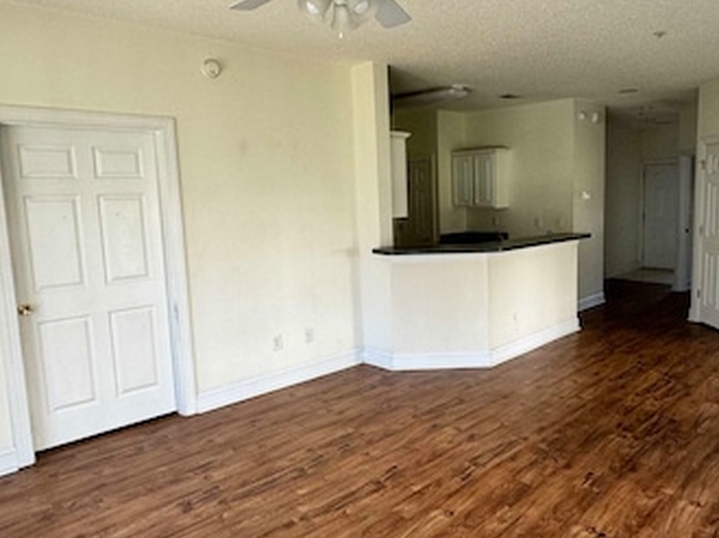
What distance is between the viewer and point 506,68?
15.8 feet

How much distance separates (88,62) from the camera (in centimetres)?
361

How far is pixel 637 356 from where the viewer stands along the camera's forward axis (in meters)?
4.88

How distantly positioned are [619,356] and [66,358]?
4.22 m

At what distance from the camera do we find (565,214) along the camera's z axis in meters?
6.66

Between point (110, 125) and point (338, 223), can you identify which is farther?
point (338, 223)

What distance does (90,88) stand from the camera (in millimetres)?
3642

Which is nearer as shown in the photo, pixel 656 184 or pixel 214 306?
pixel 214 306

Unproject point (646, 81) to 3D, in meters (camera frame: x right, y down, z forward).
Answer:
(2.80, -1.82, 5.31)

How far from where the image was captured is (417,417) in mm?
3878

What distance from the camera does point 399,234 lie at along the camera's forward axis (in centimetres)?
759

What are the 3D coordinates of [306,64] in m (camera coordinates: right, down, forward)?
(-0.38, -1.60, 4.59)

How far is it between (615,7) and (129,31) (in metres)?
2.92

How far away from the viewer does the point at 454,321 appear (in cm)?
488

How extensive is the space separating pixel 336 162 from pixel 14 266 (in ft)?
7.78

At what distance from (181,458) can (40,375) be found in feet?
3.24

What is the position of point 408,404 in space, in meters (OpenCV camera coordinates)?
(0.38, 0.95, 4.12)

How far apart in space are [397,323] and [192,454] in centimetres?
196

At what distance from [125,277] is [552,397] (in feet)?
9.85

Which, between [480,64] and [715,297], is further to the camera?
[715,297]

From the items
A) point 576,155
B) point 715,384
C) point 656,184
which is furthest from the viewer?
point 656,184

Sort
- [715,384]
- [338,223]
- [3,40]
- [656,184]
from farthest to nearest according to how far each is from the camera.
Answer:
1. [656,184]
2. [338,223]
3. [715,384]
4. [3,40]

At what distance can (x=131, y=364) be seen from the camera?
4.05 metres
